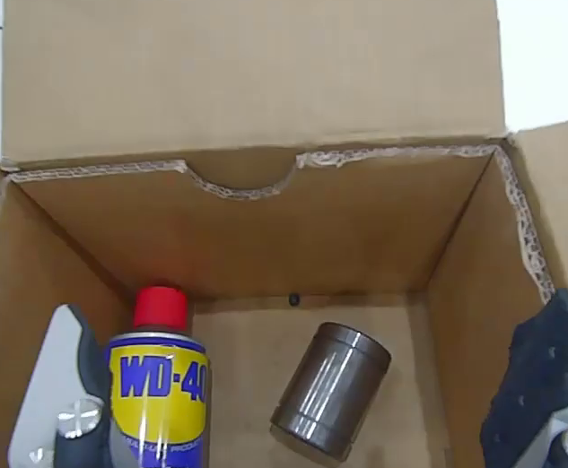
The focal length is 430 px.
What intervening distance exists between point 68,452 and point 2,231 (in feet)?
0.497

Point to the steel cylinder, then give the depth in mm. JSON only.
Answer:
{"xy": [328, 390], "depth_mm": 235}

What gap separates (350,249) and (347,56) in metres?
0.108

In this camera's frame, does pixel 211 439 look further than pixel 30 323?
Yes

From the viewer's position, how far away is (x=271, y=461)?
259mm

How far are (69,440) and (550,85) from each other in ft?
1.602

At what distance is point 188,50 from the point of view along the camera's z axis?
0.198m

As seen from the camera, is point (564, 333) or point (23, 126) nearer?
point (564, 333)

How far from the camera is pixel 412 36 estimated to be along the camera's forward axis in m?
0.188

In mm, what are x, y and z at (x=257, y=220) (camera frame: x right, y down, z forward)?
(-15, -7, 230)

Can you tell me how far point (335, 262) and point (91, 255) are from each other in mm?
146

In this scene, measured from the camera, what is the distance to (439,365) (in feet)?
0.891

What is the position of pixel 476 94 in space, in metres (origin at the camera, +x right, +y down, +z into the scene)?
(0.081, -0.059, 0.181)

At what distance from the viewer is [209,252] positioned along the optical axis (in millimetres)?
258

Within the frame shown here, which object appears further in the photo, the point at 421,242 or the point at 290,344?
the point at 290,344

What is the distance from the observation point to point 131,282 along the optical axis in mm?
292

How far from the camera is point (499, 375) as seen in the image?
183 millimetres

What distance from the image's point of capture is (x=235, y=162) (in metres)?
0.198

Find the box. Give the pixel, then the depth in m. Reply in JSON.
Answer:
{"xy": [251, 37], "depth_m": 0.196}
